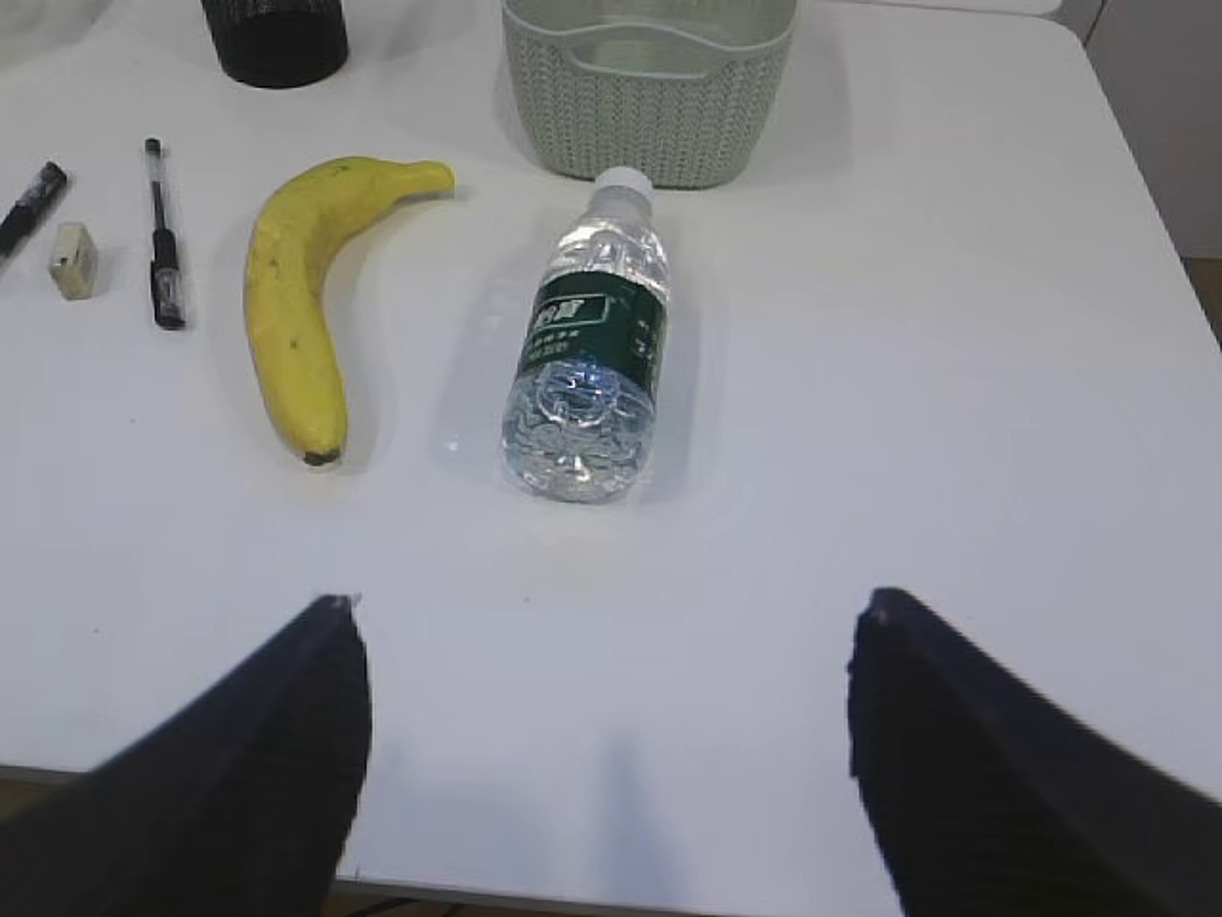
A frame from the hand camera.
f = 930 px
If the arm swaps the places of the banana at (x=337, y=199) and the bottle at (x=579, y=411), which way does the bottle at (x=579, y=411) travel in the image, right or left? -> left
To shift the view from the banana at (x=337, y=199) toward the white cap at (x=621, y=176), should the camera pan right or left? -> right
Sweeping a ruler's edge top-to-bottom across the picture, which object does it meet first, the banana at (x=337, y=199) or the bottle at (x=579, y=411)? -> the banana
